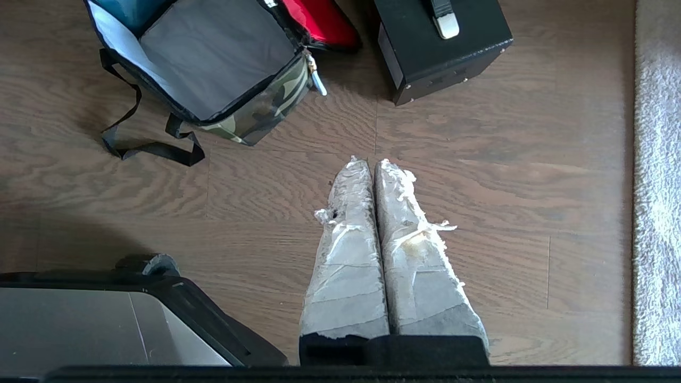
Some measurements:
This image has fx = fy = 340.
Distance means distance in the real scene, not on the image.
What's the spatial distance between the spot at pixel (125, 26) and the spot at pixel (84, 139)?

22.1 cm

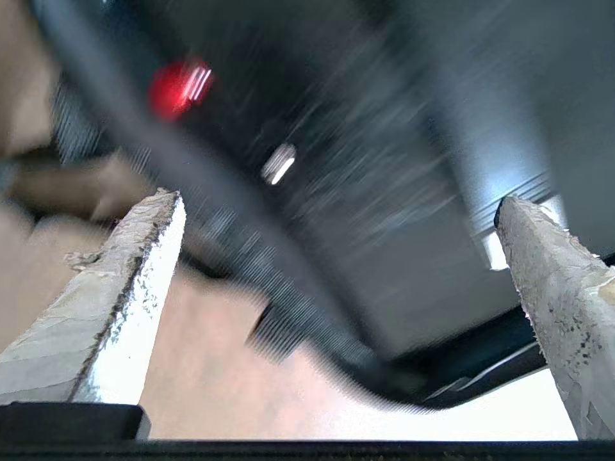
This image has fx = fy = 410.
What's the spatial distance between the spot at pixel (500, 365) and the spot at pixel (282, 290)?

12.7 cm

